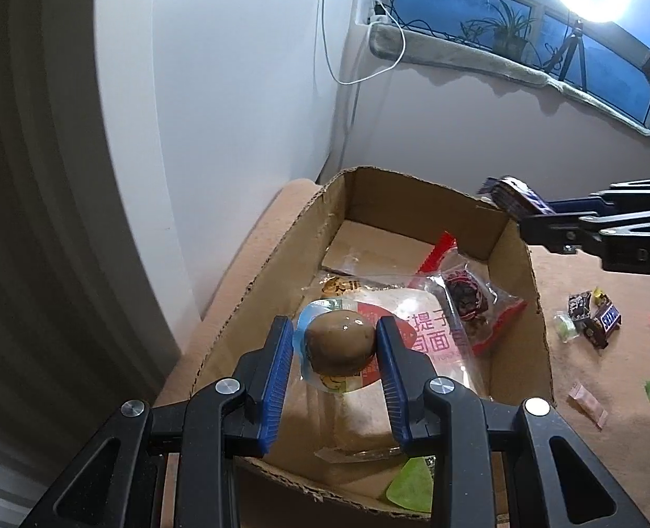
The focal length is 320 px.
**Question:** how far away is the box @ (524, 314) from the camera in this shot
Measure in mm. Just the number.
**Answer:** 193

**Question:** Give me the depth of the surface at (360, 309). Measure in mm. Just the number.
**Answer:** 127

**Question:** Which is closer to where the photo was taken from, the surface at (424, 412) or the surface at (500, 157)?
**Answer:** surface at (424, 412)

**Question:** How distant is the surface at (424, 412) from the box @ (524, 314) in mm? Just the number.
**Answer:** 164

